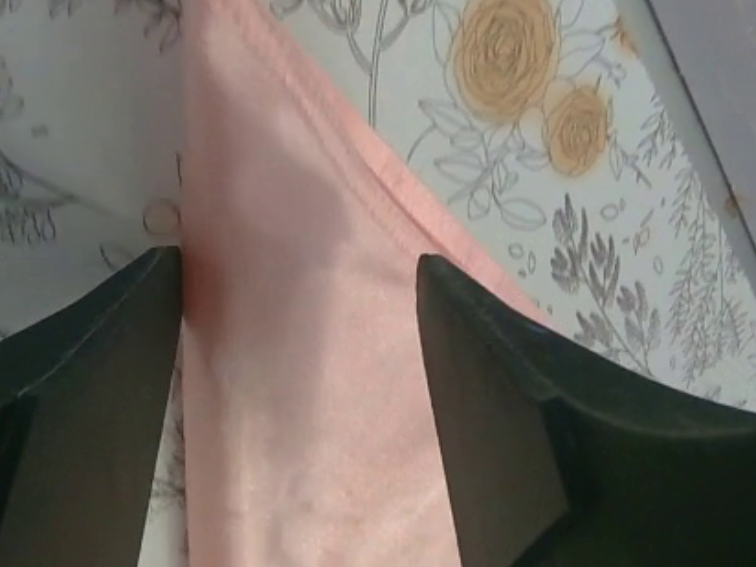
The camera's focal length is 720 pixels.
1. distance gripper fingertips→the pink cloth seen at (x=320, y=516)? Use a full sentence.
The distance separating the pink cloth seen at (x=320, y=516) from the fingertips is 8.2 cm.
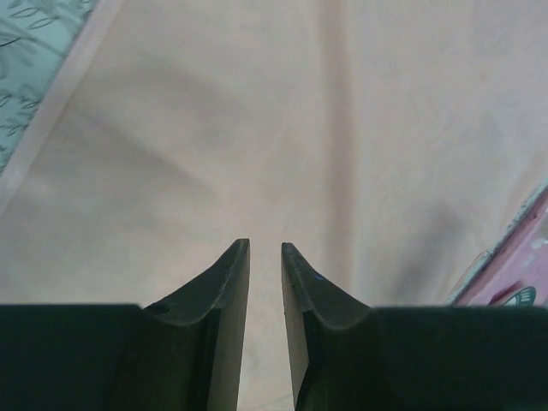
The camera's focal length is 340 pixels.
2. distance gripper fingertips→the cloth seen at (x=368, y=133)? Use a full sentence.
The distance separating the cloth seen at (x=368, y=133) from the fingertips is 13.3 cm.
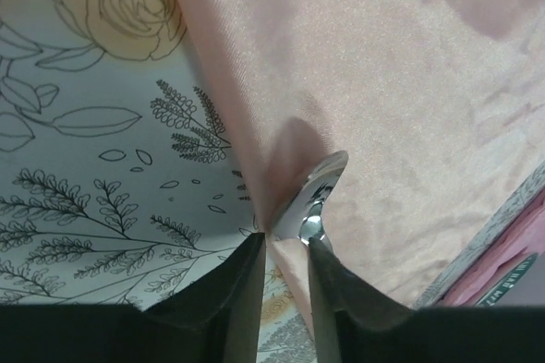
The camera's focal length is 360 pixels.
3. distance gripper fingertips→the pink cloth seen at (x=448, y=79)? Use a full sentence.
The distance separating the pink cloth seen at (x=448, y=79) from the fingertips is 10.7 cm.
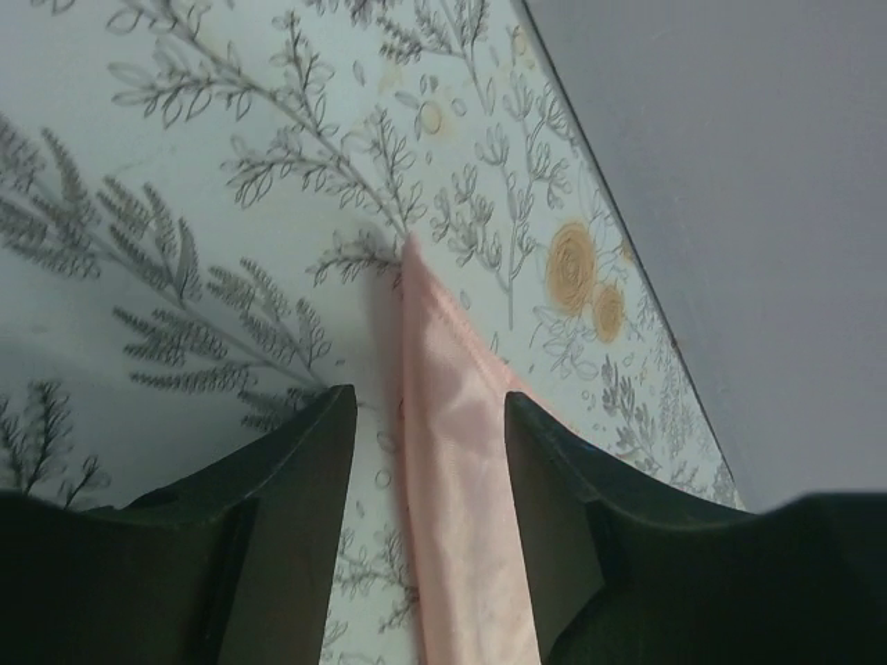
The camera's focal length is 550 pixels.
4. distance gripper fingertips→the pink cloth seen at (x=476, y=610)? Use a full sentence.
The distance separating the pink cloth seen at (x=476, y=610) from the fingertips is 9.9 cm.
